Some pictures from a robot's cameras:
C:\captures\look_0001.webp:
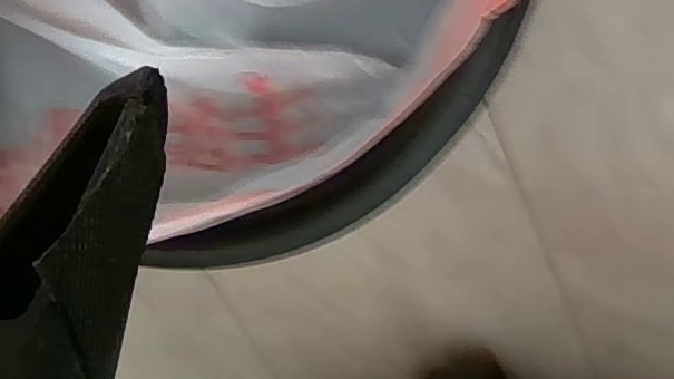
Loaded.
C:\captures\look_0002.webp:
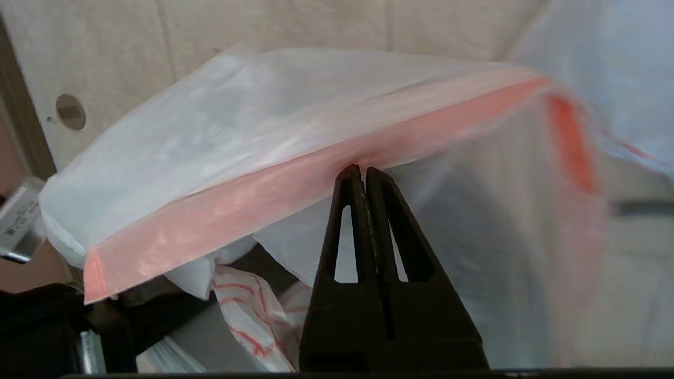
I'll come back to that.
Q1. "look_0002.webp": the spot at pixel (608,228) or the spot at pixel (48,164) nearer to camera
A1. The spot at pixel (608,228).

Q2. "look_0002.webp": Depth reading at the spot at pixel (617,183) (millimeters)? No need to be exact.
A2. 374 mm.

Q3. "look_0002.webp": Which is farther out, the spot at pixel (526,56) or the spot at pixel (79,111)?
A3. The spot at pixel (79,111).

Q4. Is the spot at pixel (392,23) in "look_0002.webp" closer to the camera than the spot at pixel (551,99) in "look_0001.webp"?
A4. Yes.

